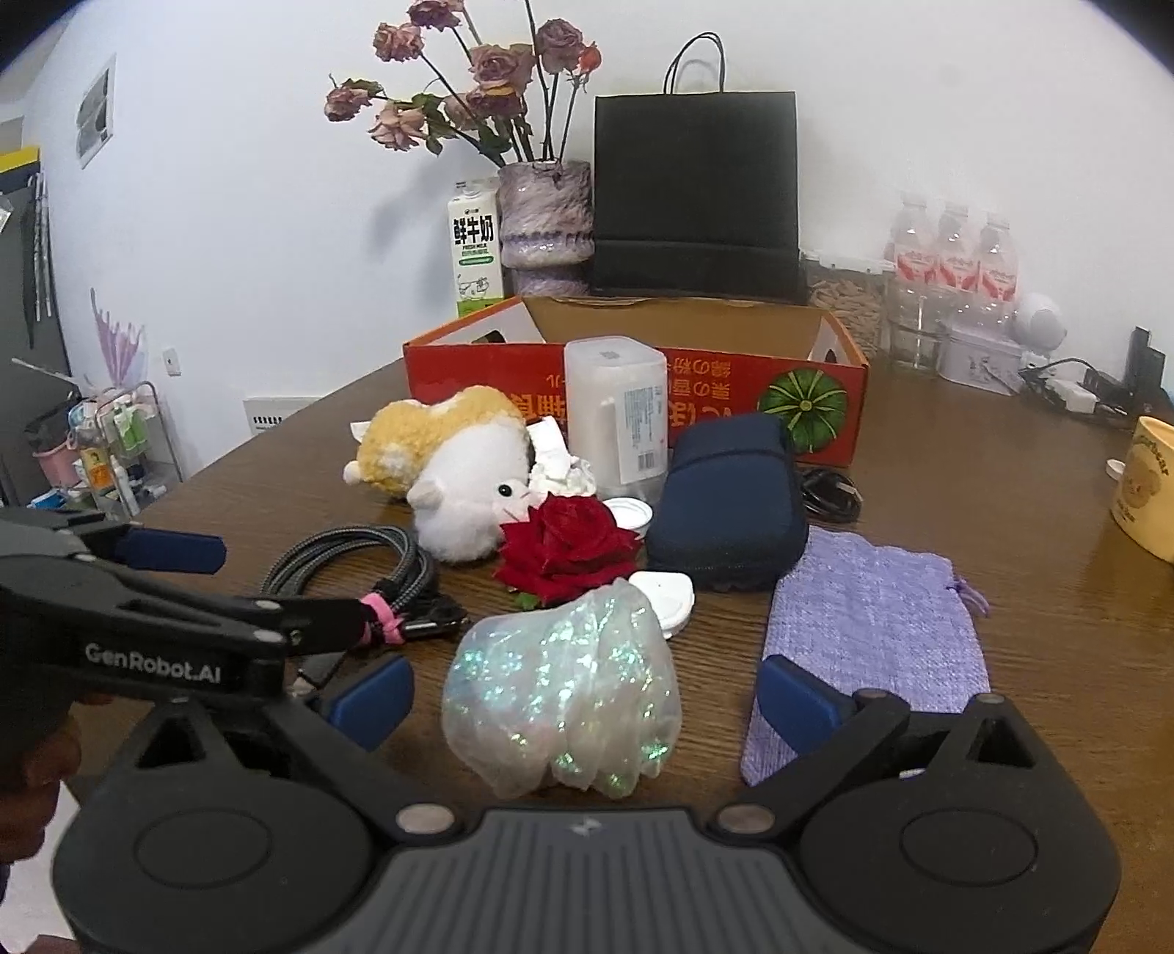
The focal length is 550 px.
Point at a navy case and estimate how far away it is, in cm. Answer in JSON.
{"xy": [731, 514], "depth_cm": 23.3}
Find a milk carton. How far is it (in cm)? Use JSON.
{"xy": [475, 203], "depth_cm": 65.9}
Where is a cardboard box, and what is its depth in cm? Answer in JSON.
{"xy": [792, 362], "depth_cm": 30.6}
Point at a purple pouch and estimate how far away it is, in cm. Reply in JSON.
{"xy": [862, 614], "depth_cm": 20.9}
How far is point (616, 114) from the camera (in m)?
0.527
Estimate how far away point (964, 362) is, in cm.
50.8
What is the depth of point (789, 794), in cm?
6.1
